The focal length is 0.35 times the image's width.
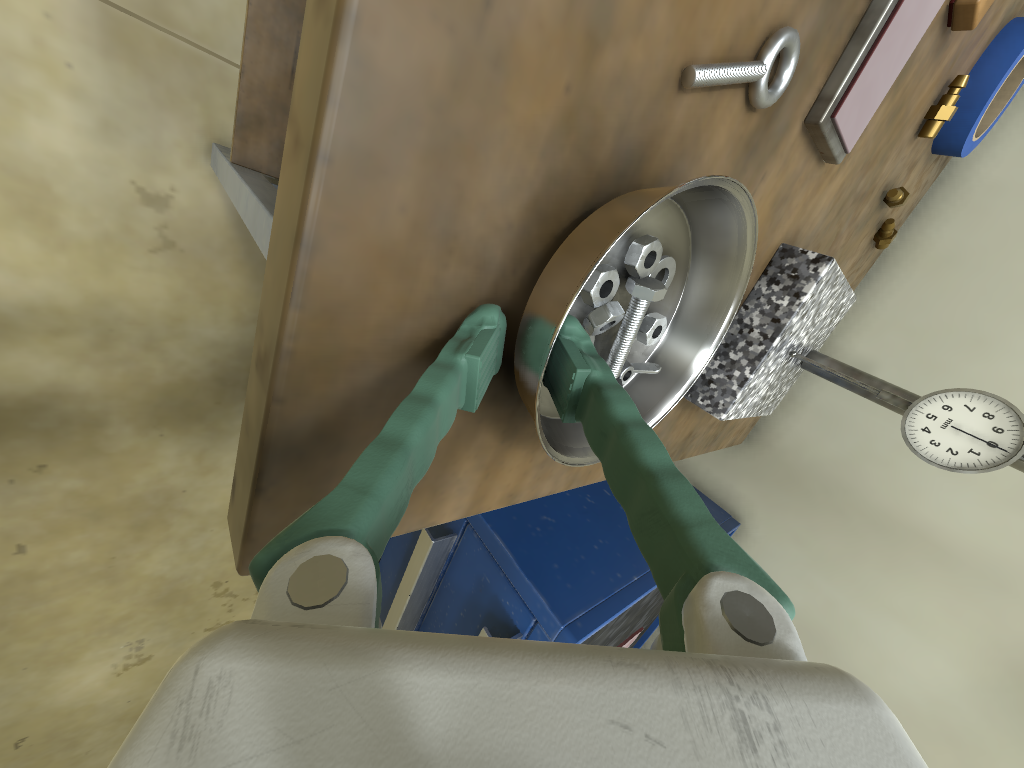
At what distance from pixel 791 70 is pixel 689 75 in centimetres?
7.9

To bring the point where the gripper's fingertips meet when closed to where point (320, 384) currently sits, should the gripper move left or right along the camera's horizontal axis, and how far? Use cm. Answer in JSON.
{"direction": "left", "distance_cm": 7.5}

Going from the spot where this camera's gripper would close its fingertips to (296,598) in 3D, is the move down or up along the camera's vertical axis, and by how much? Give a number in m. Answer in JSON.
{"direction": "down", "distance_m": 0.053}

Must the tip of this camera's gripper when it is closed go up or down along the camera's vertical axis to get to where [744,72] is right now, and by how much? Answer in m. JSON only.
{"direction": "up", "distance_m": 0.122}

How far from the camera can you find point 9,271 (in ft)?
2.20

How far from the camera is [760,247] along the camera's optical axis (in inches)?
11.72

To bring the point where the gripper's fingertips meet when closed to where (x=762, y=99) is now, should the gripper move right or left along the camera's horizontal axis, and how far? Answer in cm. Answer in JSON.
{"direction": "right", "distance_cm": 12.0}

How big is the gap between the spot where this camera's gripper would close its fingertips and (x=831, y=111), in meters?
0.24

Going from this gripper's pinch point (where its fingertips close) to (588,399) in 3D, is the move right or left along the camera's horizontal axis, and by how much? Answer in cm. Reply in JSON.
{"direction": "right", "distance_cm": 2.3}

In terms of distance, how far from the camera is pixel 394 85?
10.7 cm

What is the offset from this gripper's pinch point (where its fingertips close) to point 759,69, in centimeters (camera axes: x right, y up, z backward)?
(11.0, 12.7, -0.4)

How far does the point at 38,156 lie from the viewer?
62.7cm

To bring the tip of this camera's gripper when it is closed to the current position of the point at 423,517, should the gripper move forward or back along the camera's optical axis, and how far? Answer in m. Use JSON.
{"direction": "forward", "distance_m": 0.047}

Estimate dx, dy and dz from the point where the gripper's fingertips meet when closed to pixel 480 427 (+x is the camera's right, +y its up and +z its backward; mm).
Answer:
(-22, -42, -34)

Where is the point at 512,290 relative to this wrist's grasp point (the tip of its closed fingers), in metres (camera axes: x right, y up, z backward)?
(-0.005, 0.023, 0.004)

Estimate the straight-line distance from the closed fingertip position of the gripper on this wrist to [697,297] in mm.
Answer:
127

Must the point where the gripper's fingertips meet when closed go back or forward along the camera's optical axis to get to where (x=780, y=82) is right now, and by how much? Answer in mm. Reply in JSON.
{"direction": "forward", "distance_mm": 21}

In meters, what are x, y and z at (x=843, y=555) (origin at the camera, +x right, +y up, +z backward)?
(0.476, -0.246, -0.556)
